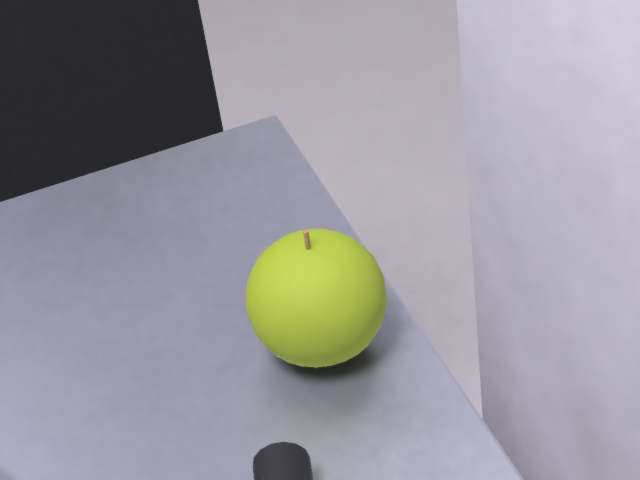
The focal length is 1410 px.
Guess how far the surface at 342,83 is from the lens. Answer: Close to 2353 millimeters.
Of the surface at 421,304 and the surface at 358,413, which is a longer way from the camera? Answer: That's the surface at 421,304.
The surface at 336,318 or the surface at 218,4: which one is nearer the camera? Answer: The surface at 336,318, I think.
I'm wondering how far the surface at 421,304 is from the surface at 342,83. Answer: I'd say 571 millimeters.
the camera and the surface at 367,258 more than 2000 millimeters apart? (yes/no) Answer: No
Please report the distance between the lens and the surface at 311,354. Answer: I'd say 635 millimeters.
